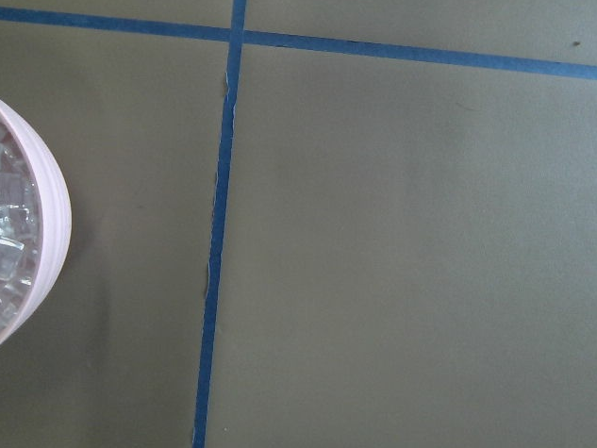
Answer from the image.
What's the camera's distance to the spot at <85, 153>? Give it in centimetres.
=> Depth: 34.2 centimetres.
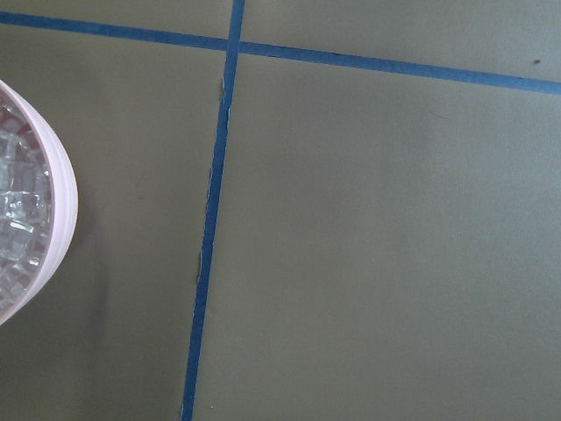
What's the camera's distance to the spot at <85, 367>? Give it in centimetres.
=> Depth: 35.4 centimetres.
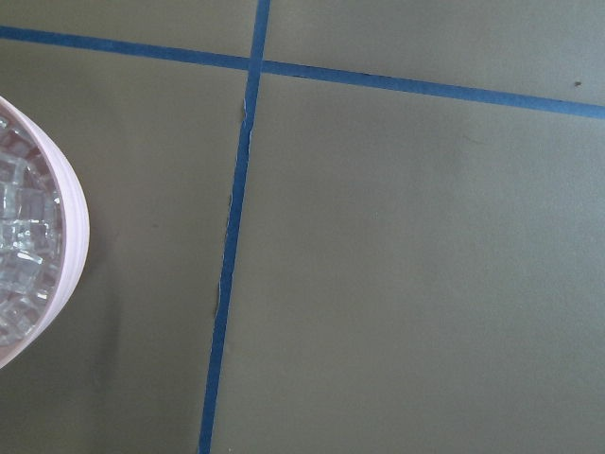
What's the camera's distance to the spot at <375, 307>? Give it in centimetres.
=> Depth: 35.8 centimetres.
